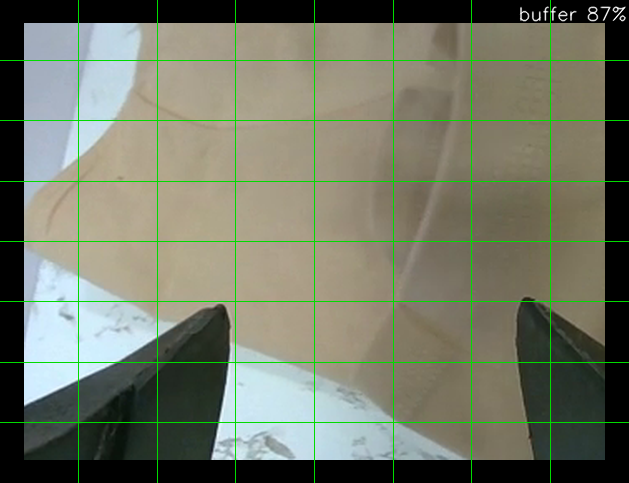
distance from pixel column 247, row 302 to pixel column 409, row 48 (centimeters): 12.4
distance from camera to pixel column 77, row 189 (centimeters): 35.0
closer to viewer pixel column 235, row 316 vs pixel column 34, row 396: pixel column 235, row 316
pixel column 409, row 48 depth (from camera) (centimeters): 23.0
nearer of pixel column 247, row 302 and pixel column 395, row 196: pixel column 395, row 196
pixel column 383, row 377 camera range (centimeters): 22.2
